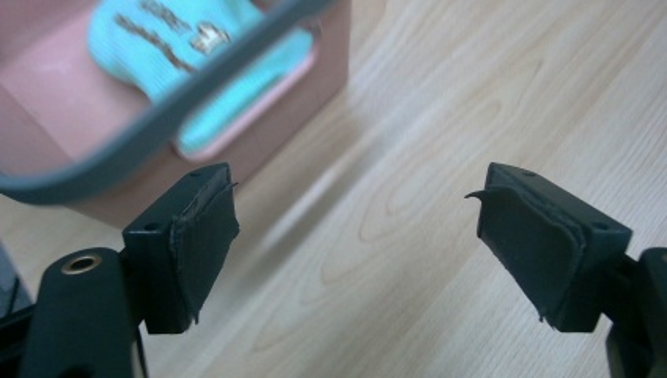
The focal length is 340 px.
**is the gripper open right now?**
yes, its two fingers are spread well apart.

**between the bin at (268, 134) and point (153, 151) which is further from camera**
The bin at (268, 134).

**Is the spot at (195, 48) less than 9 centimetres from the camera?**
Nope.

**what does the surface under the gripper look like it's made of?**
it looks like light wood or a wood-effect laminate.

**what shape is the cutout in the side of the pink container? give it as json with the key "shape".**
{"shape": "rounded rectangle"}

